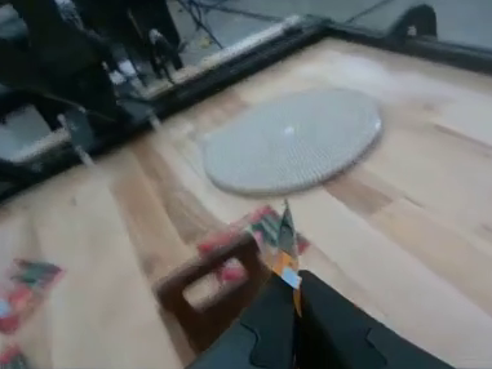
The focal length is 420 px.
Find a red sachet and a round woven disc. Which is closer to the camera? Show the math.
Red sachet: pixel (8, 305), depth ≈ 38.5 cm
Round woven disc: pixel (304, 136), depth ≈ 44.0 cm
Depths: 38.5 < 44.0
Closer: red sachet
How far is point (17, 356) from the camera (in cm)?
33.1
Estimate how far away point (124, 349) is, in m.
0.305
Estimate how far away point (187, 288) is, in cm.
25.5
